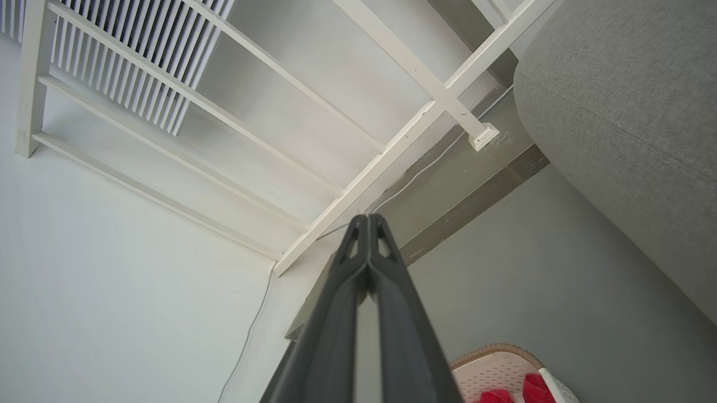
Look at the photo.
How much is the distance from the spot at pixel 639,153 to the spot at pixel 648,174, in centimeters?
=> ~1.7 cm
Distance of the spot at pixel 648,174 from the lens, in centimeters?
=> ~18.8 cm
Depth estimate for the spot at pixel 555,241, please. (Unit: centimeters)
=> ~50.4 cm
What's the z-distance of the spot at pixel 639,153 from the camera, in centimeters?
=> ~19.3 cm
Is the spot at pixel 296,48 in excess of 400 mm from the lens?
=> yes
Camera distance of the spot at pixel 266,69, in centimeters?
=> ~85.2 cm
